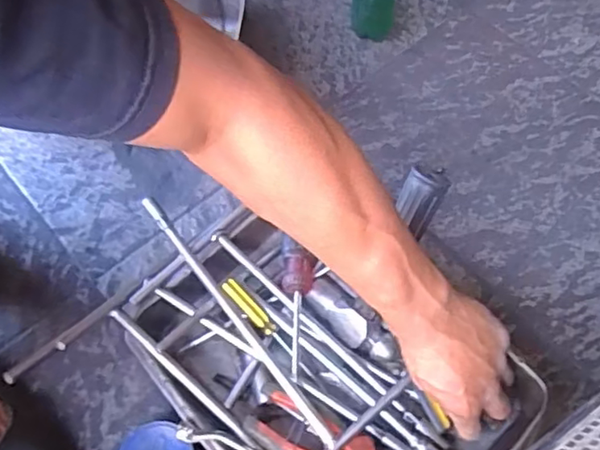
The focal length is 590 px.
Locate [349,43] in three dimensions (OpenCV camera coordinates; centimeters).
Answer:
(6.9, -24.6, 77.2)

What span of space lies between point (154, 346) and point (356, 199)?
0.264 m

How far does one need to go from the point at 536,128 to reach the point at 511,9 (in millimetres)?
204

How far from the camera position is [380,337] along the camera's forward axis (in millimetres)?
562

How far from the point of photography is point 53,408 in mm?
596

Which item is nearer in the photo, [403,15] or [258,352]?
[258,352]

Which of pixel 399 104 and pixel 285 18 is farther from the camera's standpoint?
pixel 285 18

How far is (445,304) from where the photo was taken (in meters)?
0.463

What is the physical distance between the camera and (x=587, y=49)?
0.738 meters

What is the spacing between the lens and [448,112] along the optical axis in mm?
715

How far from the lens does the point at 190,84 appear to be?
1.066 ft

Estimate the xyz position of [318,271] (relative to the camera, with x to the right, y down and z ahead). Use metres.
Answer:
(0.021, 0.046, 0.596)

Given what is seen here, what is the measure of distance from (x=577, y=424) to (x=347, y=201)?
0.191 meters

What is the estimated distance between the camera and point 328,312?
58.5 cm

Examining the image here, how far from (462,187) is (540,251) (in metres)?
0.114

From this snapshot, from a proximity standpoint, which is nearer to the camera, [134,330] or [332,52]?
[134,330]

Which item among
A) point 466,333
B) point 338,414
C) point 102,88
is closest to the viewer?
point 102,88

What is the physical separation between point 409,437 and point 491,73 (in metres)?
0.463

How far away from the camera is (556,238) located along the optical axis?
24.85 inches

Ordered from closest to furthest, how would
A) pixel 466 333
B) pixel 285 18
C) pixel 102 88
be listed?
pixel 102 88, pixel 466 333, pixel 285 18

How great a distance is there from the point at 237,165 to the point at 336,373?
27.0 cm

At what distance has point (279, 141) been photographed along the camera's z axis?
35.9 cm

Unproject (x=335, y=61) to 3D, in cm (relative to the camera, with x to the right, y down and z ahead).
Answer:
(4.8, -21.7, 76.2)
